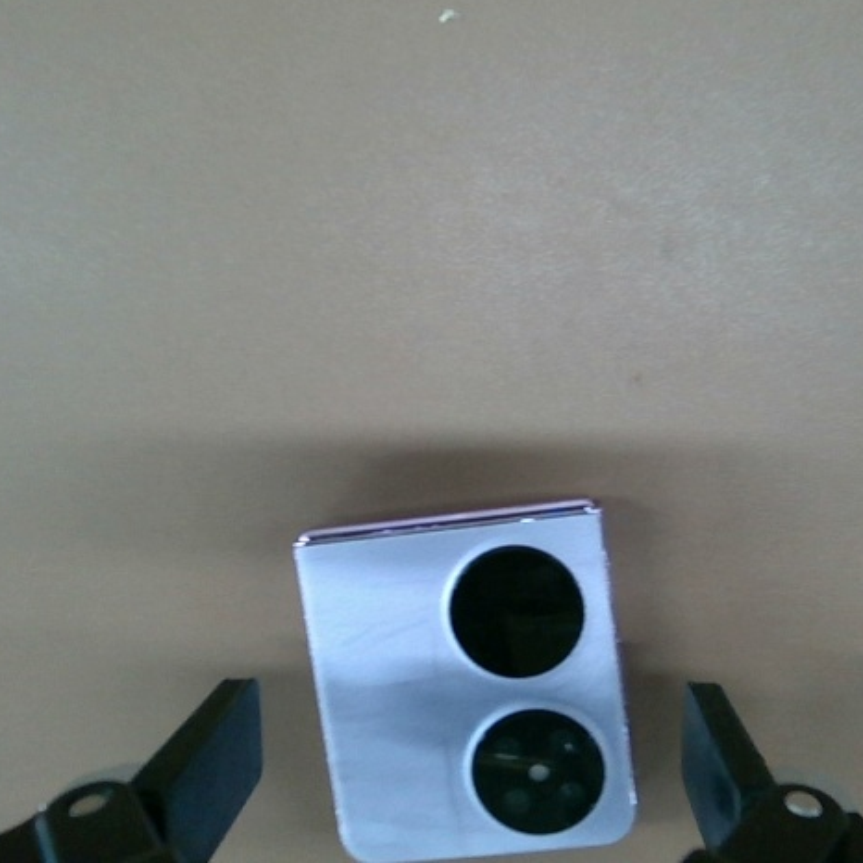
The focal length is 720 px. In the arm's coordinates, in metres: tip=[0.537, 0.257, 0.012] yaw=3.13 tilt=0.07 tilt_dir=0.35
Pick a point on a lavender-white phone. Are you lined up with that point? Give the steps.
Lavender-white phone: at (467, 687)
Going straight down, the gripper lands at: (477, 685)
Offset right in the picture ≈ -0.002 m
Offset up in the picture ≈ -0.001 m
Picture right, in the arm's axes = (cos(yaw), sin(yaw)) = (cos(3.13), sin(3.13)) = (-1.000, 0.012)
Picture up, in the arm's axes = (-sin(yaw), cos(yaw)) = (-0.012, -1.000)
Move = offset right × picture right + offset up × picture up = -0.002 × (-1.000, 0.012) + (-0.001) × (-0.012, -1.000) = (0.002, 0.001) m
Goal = tip + move = (0.537, 0.257) + (0.002, 0.001) = (0.539, 0.258) m
Length of the move = √(0.002² + 0.001²) = 0.002 m
Lined up (within 0.02 m)? 0.002 < 0.02, so yes
